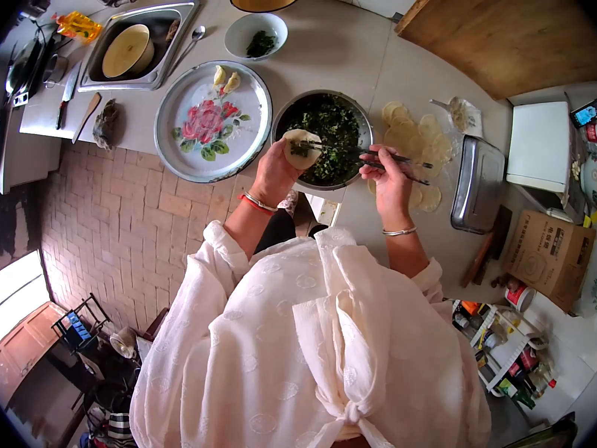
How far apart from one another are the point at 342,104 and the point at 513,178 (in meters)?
0.618

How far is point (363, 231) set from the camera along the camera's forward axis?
1.893ft

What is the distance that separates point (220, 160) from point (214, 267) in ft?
0.973

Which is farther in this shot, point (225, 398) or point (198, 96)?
point (198, 96)

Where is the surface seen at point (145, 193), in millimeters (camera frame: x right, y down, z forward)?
(-1019, -201, 1272)

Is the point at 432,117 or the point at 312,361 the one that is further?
the point at 432,117

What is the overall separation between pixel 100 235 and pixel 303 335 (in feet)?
6.522

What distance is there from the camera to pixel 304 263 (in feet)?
0.850

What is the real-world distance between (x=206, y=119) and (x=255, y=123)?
131 mm

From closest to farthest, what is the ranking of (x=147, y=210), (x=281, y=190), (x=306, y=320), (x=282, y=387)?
(x=282, y=387) → (x=306, y=320) → (x=281, y=190) → (x=147, y=210)

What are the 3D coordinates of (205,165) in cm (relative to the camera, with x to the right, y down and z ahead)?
(-23.5, -14.8, 53.4)

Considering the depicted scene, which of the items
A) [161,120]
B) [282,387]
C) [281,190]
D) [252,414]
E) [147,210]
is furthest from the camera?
[147,210]

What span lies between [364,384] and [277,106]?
53.4 cm

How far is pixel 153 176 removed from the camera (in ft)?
4.052

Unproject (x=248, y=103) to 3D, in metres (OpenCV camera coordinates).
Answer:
(-0.125, -0.296, 0.502)

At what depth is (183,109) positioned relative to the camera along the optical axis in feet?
1.635

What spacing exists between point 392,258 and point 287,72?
48.5cm

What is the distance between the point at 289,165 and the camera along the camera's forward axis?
43.6cm

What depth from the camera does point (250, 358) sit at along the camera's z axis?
16.4 cm

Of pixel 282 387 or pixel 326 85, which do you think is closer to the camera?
pixel 282 387

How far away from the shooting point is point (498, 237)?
595mm

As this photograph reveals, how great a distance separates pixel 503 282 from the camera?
63.7 cm

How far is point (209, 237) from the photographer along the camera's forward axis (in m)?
0.362
